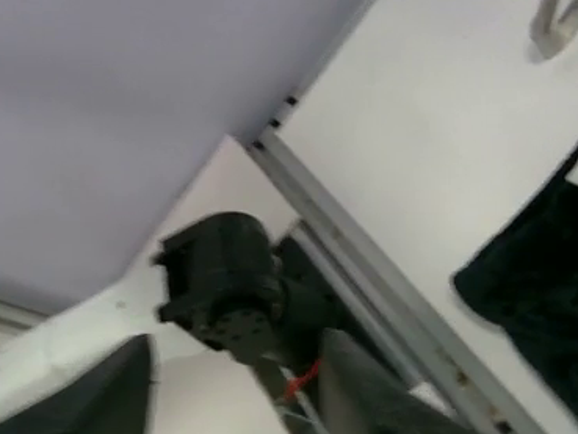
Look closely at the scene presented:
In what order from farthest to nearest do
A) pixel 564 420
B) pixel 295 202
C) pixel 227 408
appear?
pixel 295 202 > pixel 227 408 > pixel 564 420

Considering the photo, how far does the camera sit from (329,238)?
53.2 cm

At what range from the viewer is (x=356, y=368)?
11.6 cm

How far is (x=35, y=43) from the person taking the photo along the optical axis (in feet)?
1.86

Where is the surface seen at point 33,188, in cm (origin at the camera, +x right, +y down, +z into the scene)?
(-26.7, -2.9, 63.8)

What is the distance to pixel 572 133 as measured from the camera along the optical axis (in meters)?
0.41

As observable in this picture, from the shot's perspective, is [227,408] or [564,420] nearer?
[564,420]

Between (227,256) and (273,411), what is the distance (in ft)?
0.56

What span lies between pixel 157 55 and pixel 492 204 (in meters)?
0.36

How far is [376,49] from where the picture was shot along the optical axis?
0.59 m

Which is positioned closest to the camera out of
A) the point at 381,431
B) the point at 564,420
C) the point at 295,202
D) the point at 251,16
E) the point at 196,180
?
the point at 381,431

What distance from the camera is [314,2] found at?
65.3cm

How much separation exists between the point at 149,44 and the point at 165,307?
0.32m

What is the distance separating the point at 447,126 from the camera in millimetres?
487

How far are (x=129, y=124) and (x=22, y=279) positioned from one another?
221mm

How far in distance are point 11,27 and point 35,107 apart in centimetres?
7.6

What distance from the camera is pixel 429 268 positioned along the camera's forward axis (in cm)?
44.5

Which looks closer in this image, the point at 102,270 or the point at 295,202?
the point at 295,202

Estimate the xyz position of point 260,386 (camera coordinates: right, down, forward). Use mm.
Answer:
(-24, 144, 519)

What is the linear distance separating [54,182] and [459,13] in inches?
16.69

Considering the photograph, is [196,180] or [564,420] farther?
[196,180]

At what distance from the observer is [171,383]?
607mm

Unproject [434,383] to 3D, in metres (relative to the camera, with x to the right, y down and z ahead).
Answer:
(0.097, 0.111, 0.409)
